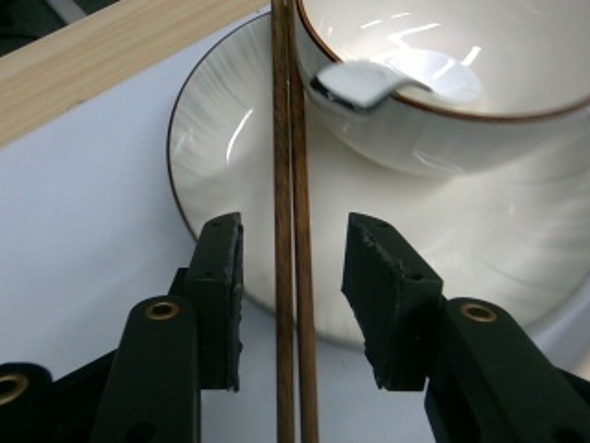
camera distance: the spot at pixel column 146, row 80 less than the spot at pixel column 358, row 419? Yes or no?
No

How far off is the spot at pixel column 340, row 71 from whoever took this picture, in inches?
4.1 inches

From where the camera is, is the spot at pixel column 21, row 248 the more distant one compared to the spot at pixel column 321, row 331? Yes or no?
Yes

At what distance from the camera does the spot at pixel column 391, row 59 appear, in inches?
7.2 inches

